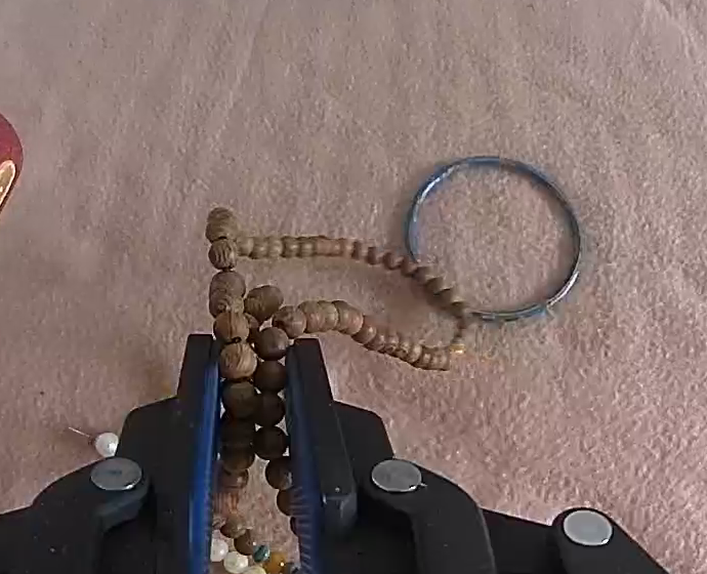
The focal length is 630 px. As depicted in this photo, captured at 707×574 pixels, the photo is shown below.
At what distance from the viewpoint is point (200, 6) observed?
29.7 cm

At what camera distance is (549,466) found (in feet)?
0.671

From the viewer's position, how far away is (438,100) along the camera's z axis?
0.268 metres

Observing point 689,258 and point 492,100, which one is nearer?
point 689,258

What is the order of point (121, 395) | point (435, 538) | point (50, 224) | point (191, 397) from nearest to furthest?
point (435, 538)
point (191, 397)
point (121, 395)
point (50, 224)

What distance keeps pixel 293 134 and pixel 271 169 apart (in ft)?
0.064

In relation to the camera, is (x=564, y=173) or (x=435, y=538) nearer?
(x=435, y=538)

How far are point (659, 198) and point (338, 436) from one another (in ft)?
0.693

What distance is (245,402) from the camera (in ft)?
0.386

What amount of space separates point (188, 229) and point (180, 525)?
184 millimetres

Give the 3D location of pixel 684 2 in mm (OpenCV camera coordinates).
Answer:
(198, -150, 300)

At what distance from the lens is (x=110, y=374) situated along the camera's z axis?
8.57 inches

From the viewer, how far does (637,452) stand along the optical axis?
20.5 cm

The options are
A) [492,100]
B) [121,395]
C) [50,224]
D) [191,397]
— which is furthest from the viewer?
[492,100]

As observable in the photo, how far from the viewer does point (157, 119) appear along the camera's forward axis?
26.5 cm

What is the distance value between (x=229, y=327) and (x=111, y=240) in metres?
0.137

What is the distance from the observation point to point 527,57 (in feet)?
0.922

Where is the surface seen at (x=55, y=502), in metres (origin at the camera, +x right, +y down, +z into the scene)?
(-0.035, 0.028, 0.068)

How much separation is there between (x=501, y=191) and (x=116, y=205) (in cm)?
15.8

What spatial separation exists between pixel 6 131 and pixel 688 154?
27.4cm

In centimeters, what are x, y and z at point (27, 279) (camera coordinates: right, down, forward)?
(-13.2, 0.0, 23.3)

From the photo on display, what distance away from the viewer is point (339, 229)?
9.53 inches

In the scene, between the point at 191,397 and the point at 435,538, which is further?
the point at 191,397
